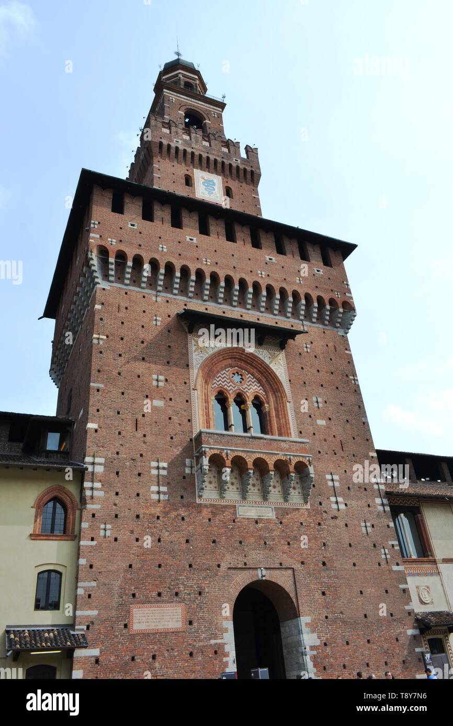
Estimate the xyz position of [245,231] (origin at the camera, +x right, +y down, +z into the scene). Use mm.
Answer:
(834, -5767, 23312)

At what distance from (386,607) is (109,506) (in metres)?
9.58

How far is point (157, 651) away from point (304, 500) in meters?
6.66

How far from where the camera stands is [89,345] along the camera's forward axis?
18.3m

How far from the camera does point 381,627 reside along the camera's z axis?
55.7 ft

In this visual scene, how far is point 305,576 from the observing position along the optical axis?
1680 centimetres

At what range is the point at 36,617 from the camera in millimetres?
13867

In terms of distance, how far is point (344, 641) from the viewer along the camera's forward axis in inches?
640

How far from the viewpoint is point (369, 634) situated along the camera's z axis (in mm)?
16688

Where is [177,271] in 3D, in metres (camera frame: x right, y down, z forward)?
(-1.88, -3.49, 20.28)

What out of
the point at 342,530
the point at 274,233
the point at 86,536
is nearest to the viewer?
the point at 86,536

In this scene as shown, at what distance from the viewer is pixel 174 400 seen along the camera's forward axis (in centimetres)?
1800

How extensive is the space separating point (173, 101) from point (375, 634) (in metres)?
27.1

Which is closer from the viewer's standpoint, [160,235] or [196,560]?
[196,560]

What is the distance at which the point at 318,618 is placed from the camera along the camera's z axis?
53.6 feet

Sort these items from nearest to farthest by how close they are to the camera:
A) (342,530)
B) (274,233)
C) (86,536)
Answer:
(86,536) → (342,530) → (274,233)

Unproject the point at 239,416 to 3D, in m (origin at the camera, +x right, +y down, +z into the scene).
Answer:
(0.48, 1.94, 19.31)

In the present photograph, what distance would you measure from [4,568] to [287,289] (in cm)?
1463

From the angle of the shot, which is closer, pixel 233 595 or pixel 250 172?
pixel 233 595

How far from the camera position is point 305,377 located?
2097 centimetres

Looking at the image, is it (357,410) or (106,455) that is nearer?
(106,455)

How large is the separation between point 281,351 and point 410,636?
35.2ft

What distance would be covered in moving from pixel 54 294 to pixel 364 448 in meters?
16.1
